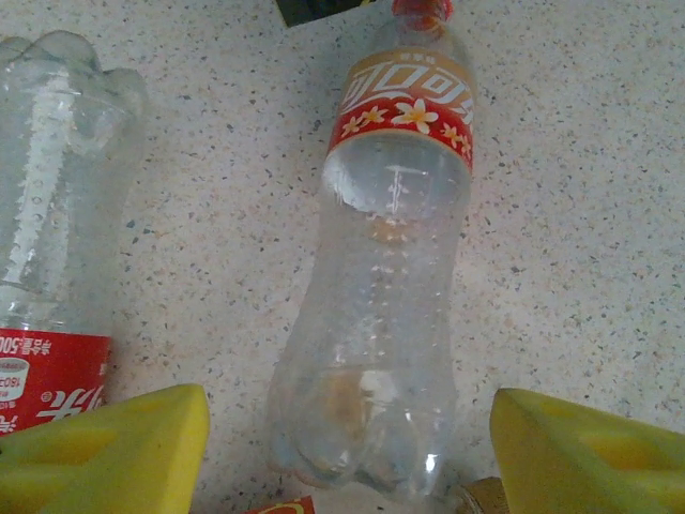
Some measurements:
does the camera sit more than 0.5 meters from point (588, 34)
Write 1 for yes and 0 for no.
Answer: 0
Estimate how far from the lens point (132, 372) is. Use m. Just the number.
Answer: 0.185
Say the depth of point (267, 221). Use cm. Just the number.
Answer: 20.9
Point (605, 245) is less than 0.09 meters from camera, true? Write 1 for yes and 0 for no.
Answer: 0
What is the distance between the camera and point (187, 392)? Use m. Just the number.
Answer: 0.085
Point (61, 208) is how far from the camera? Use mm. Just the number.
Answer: 160
